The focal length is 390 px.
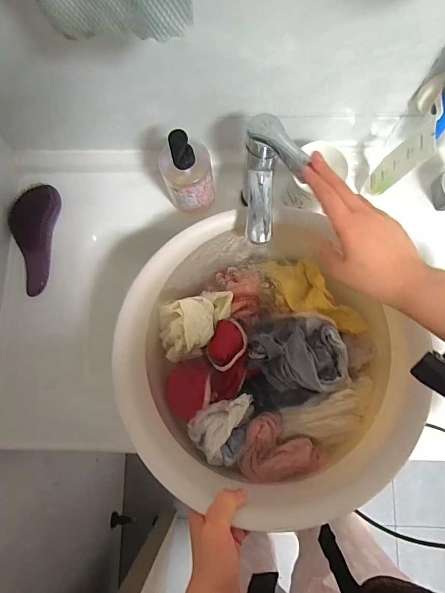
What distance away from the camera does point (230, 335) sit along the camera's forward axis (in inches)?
20.34

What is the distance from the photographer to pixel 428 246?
64.2cm

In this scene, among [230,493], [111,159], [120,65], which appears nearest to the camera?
[230,493]

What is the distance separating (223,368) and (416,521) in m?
1.123

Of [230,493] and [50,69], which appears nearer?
[230,493]

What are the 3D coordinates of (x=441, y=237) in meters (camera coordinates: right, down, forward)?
(0.355, -0.096, 0.631)

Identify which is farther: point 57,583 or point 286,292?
point 57,583

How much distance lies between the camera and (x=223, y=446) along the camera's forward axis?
1.579 feet

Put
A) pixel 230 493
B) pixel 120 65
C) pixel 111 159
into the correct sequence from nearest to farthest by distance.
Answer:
pixel 230 493 → pixel 120 65 → pixel 111 159

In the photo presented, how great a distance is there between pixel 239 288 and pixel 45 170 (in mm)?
389

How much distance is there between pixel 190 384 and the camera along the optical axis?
543 mm

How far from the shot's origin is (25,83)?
511 mm

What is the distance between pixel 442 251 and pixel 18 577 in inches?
36.67

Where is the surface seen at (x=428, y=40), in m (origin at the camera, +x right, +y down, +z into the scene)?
(0.227, -0.283, 0.428)

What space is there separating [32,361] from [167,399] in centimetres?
23.7

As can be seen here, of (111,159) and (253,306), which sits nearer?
(253,306)

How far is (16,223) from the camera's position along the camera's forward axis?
609 mm

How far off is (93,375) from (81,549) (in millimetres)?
583

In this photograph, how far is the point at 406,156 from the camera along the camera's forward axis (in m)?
0.522

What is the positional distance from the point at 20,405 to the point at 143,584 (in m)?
0.482

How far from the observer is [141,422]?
1.469 ft

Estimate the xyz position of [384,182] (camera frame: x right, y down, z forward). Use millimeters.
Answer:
(240, -169, 576)

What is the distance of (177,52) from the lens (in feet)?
1.457
